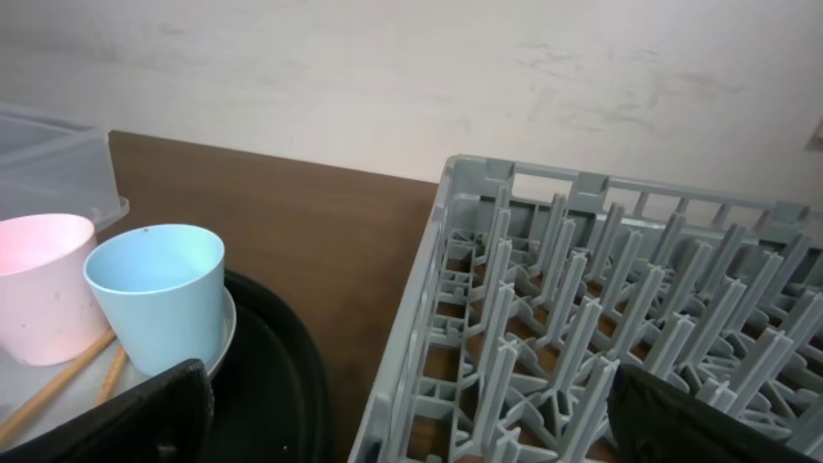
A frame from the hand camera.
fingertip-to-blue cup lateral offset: 18.8 centimeters to the left
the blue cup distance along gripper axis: 19.1 centimeters
